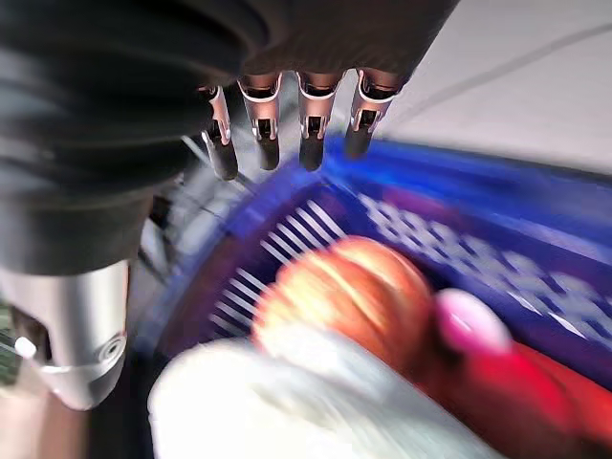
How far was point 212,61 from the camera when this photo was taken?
57 millimetres

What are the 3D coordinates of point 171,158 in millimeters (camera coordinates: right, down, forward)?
(-25, -18, 64)

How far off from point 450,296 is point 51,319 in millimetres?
312

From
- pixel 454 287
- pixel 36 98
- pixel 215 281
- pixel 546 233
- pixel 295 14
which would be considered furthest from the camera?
pixel 215 281

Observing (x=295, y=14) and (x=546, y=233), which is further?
(x=546, y=233)

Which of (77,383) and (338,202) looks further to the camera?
(338,202)

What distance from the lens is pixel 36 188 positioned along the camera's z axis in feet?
0.16

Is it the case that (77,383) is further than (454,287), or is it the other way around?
(454,287)

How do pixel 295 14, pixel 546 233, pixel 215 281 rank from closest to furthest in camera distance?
pixel 295 14 → pixel 546 233 → pixel 215 281

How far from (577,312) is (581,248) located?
5.8cm

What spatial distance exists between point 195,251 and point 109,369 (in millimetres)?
298

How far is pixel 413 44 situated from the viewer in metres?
0.08

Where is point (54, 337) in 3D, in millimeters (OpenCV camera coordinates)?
(-49, 19, 63)

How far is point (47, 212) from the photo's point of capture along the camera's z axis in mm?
52

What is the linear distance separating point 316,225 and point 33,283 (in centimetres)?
33.9

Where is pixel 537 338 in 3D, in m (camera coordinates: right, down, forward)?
(0.202, 0.075, 0.248)

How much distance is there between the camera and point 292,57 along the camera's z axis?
0.254 feet

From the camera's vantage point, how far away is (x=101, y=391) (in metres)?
0.08

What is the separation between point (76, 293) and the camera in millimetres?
61

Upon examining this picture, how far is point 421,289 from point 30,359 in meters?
0.30

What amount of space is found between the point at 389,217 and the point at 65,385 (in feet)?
0.93

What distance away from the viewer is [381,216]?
317mm

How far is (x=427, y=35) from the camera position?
77 millimetres
